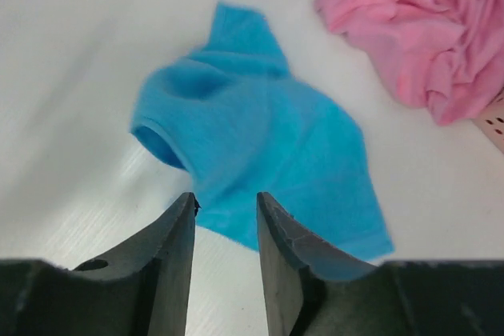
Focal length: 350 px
How much space is there between your fingertips and the bright blue towel near (259, 142)?
A: 24.5 cm
B: 13.2 cm
C: 7.1 cm
Answer: A
